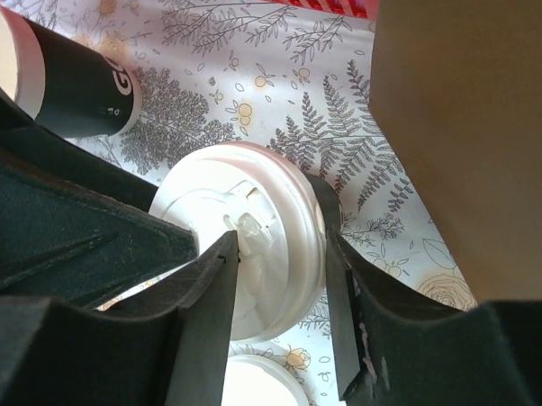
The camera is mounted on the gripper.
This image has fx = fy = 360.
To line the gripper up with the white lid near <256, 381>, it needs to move 21 mm left.
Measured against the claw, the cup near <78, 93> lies left.
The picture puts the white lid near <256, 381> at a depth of 269 mm.
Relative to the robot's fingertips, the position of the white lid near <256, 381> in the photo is lower.
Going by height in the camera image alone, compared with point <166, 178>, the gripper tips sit lower.
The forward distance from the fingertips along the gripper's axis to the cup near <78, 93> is 121 mm.
